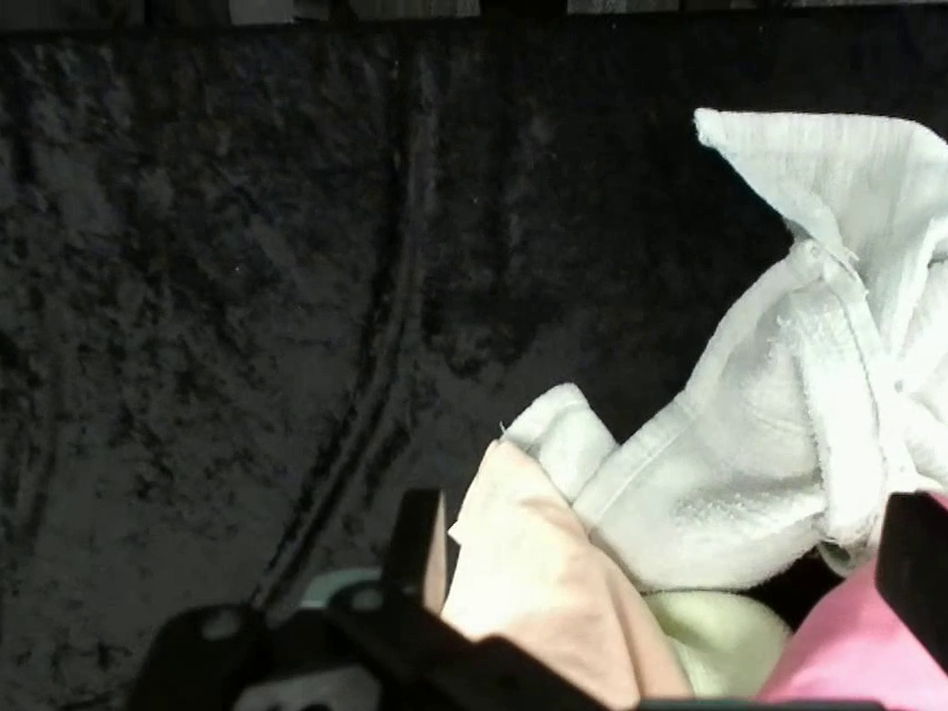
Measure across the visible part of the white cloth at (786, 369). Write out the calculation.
Physical size ≈ 23.9 cm
Opposite edges: (656, 590), (928, 130)
Size in pixels = sqrt((928 - 656)^2 + (590 - 130)^2) = 534 px
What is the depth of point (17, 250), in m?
0.403
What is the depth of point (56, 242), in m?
0.401
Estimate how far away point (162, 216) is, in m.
0.397
